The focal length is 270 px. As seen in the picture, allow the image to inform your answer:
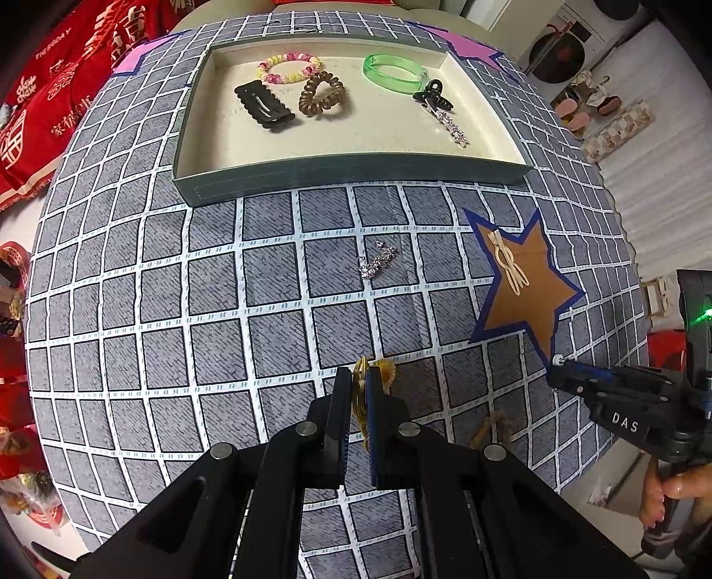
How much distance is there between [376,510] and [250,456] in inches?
4.99

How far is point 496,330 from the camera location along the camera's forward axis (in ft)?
0.62

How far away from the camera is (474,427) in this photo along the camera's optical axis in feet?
0.56

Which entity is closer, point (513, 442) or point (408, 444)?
point (408, 444)

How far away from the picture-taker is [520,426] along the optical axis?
178 millimetres

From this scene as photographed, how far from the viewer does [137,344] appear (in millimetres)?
136

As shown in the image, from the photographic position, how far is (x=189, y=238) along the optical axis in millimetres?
156

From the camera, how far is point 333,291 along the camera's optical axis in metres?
0.17

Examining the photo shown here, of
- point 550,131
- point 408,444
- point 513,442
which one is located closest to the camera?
point 408,444

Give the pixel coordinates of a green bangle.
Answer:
(394, 74)

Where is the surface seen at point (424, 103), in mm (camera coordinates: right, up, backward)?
(68, 210, -225)

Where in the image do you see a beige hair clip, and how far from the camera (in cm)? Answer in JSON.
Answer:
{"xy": [507, 263], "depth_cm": 20.2}

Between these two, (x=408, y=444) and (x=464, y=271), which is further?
(x=464, y=271)

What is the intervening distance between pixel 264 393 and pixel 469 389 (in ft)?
0.44

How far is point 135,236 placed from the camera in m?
0.15

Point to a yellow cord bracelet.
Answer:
(362, 401)

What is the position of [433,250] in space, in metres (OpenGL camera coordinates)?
(0.053, 0.039, -0.190)

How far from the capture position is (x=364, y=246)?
0.18 meters

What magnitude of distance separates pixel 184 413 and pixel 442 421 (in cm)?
16.7

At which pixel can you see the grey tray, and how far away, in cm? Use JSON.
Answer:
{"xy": [356, 176], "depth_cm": 18.1}
